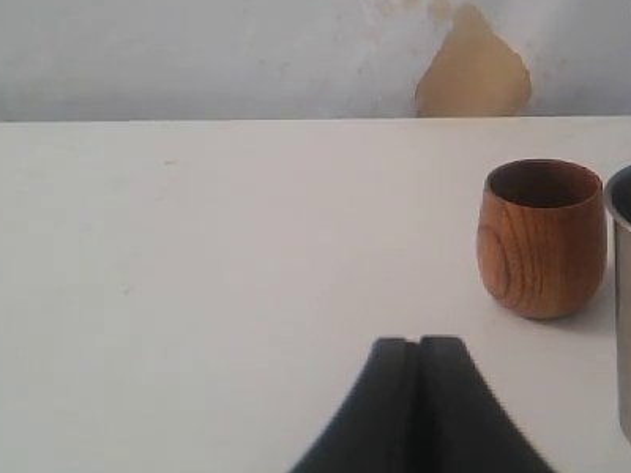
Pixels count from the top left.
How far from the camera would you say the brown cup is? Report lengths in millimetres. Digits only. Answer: 404
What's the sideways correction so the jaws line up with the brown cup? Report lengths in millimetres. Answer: right: 70
